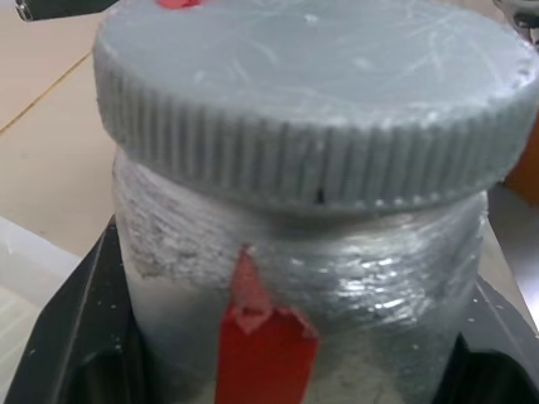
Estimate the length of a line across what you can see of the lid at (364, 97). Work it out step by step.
Actual span ≈ 4.9 cm
Endpoints: (97, 88), (536, 104)
Apparent span = √((536 - 97)² + (104 - 88)²) = 439 px
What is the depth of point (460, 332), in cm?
6.2
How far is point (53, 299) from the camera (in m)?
0.068
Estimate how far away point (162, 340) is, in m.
0.061
